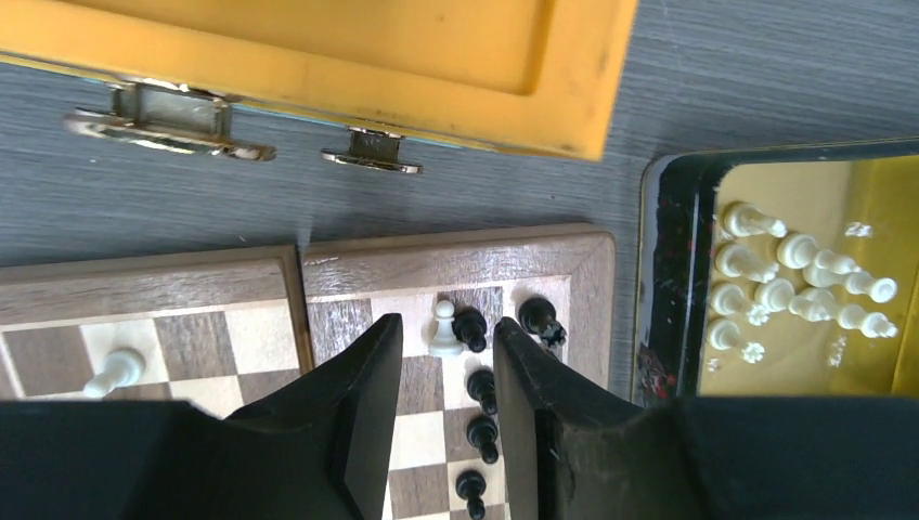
The cream-white pawn at (722, 336) lies ahead of the gripper tips, along the gripper axis, by 51 millimetres.
Counting only the direction the gripper points, the board at (374, 276) is ahead of the jaw tips by 47 millimetres.
The straight-line distance between the gripper tips and the white pawn at (123, 365) is 145 millimetres.
The board at (374, 276) is positioned to the gripper's left.
